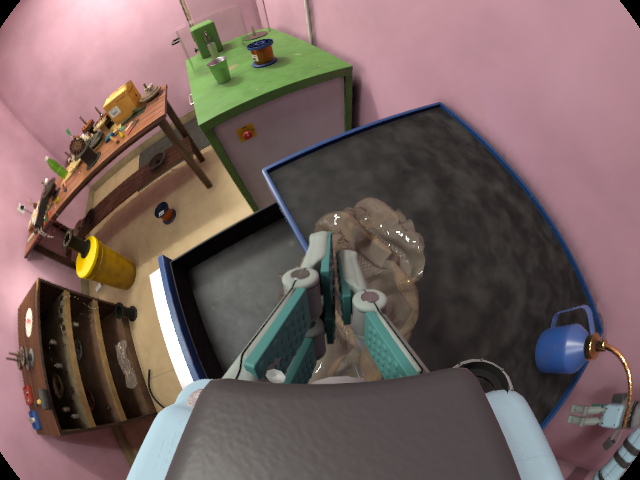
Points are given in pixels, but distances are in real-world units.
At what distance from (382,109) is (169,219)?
64.59 inches

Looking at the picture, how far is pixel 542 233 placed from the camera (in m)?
0.305

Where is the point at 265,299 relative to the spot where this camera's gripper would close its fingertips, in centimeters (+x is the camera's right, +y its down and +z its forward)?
(-11.2, 9.1, 28.7)

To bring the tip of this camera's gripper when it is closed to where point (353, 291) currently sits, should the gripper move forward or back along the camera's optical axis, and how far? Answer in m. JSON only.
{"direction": "back", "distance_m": 0.026}

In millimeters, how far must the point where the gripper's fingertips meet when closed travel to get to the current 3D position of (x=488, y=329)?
295

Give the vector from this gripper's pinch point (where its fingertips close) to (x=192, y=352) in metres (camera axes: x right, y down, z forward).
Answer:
(-0.227, 0.171, 0.190)

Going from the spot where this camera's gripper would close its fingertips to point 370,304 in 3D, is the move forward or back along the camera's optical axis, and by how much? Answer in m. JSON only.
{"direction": "back", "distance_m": 0.042}

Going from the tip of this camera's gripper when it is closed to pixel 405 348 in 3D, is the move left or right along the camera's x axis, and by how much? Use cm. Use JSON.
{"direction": "right", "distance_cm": 1.9}

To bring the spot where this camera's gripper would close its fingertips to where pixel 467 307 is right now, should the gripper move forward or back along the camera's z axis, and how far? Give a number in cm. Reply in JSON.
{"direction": "forward", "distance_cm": 14.8}

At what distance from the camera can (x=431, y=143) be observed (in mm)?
400

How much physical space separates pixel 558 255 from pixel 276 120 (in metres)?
0.867

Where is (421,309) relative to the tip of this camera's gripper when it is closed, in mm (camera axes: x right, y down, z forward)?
(130, 74, 155)

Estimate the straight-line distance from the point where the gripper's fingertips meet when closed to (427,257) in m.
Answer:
0.236

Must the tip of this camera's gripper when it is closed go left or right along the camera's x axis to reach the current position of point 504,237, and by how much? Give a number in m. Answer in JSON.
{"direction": "right", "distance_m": 0.311}

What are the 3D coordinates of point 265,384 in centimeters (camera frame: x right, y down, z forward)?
(-0.6, 1.5, 2.1)

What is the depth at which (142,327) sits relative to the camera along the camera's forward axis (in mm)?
1234

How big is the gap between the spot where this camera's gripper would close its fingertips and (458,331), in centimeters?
25.4

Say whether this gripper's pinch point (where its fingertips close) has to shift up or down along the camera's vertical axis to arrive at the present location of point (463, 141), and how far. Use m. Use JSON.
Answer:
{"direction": "up", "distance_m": 0.233}

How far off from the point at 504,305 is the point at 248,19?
1.951m

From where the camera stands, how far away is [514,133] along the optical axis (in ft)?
1.037
